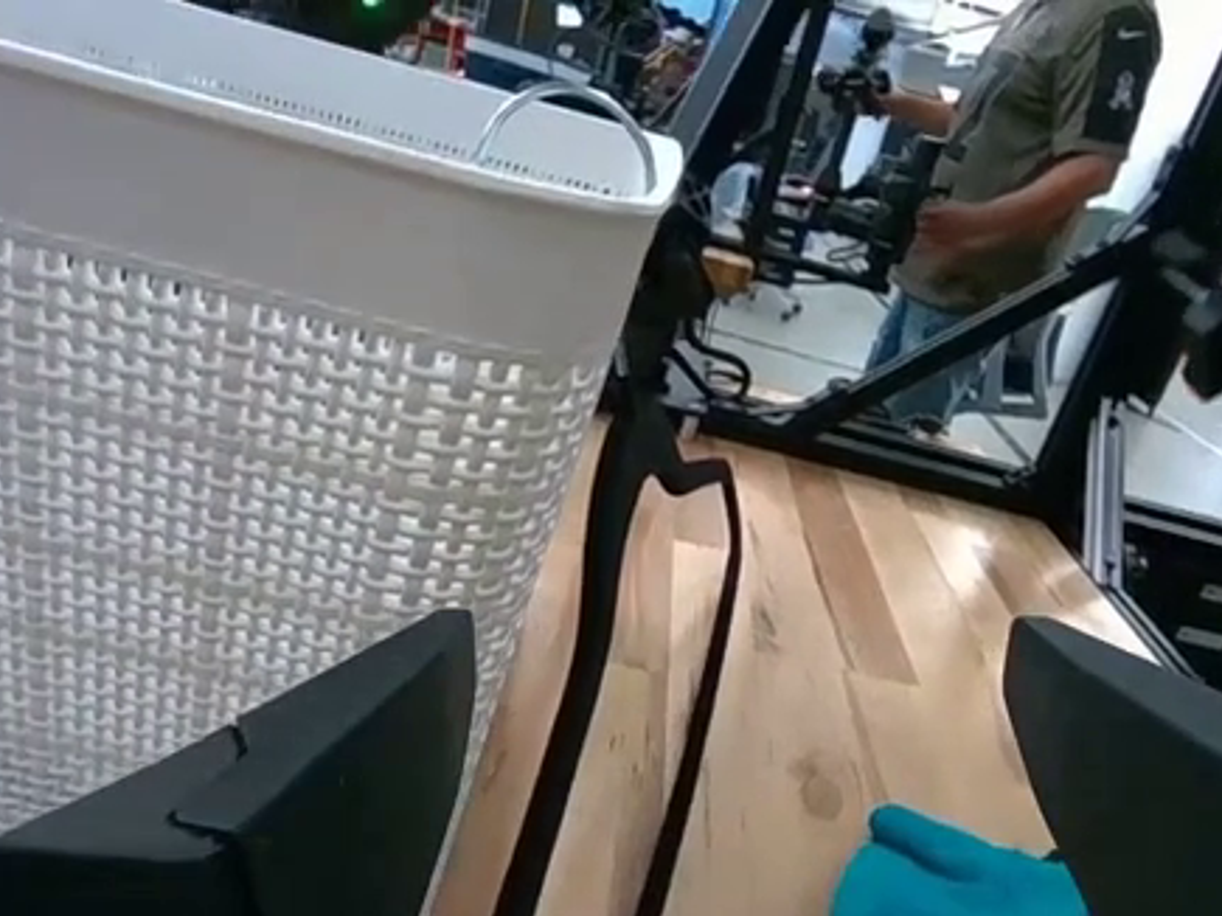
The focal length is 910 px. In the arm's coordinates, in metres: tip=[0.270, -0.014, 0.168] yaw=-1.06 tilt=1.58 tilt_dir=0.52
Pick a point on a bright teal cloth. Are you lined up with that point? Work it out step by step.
Bright teal cloth: pixel (964, 906)
Going straight down, the gripper lands: below the image
Error right in the image ≈ 0.151 m
Error up in the image ≈ 0.176 m
Image right, in the arm's axes = (cos(yaw), sin(yaw)) = (cos(-1.06), sin(-1.06)) = (0.489, -0.872)
Image up, in the arm's axes = (-sin(yaw), cos(yaw)) = (0.872, 0.489)
Move = error right × image right + error up × image up = 0.151 × (0.489, -0.872) + 0.176 × (0.872, 0.489) = (0.227, -0.046) m
Goal = tip + move = (0.270, -0.014) + (0.227, -0.046) = (0.497, -0.060) m
Length of the move = √(0.227² + (-0.046)²) = 0.232 m
Lined up (within 0.02 m)? 0.232 ≥ 0.02, so no
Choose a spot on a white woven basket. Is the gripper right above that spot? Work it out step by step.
White woven basket: pixel (122, 481)
Going straight down, the gripper lands: below the image
Error right in the image ≈ -0.104 m
Error up in the image ≈ 0.054 m
Image right, in the arm's axes = (cos(yaw), sin(yaw)) = (cos(-1.06), sin(-1.06)) = (0.489, -0.872)
Image up, in the arm's axes = (-sin(yaw), cos(yaw)) = (0.872, 0.489)
Move = error right × image right + error up × image up = -0.104 × (0.489, -0.872) + 0.054 × (0.872, 0.489) = (-0.004, 0.117) m
Goal = tip + move = (0.270, -0.014) + (-0.004, 0.117) = (0.266, 0.103) m
Length of the move = √((-0.004)² + 0.117²) = 0.117 m
Lined up (within 0.02 m)? 0.117 ≥ 0.02, so no
